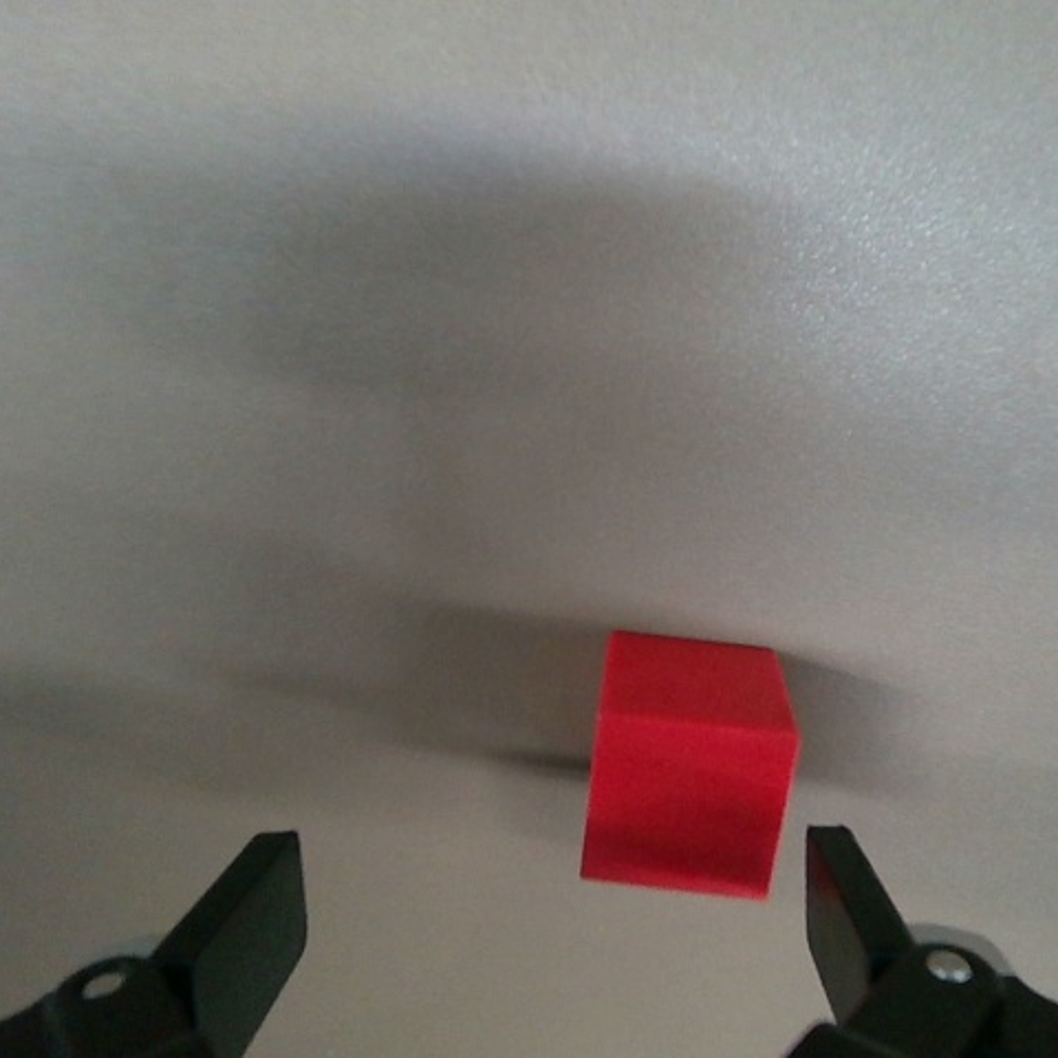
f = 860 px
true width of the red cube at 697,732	3.4 cm
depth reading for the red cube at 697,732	14.3 cm
